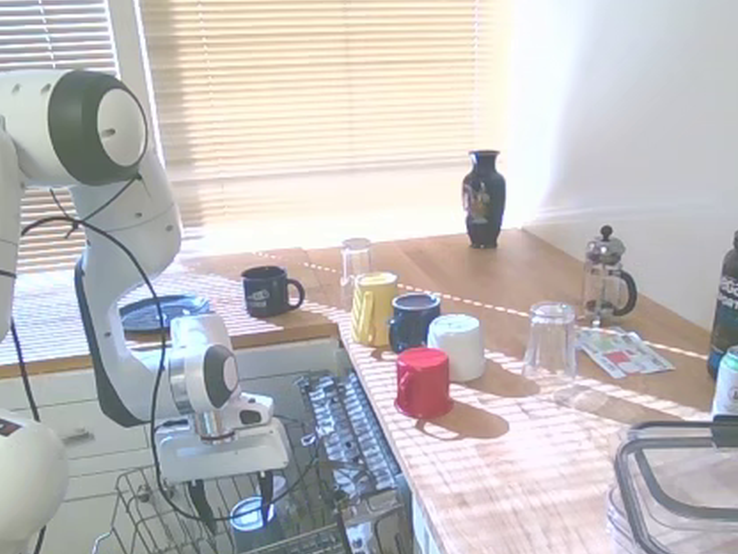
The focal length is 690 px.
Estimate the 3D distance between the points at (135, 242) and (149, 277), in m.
0.054
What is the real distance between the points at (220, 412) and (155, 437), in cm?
13.0
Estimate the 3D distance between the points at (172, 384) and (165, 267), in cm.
17.3
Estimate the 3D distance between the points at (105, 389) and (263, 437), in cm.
24.8
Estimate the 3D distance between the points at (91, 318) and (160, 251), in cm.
14.0
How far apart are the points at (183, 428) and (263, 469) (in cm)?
13.8
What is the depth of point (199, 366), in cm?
91.3
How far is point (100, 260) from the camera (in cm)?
79.4
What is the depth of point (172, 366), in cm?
91.5
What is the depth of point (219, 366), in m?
0.927
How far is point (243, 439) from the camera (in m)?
1.054
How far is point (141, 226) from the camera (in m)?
0.764
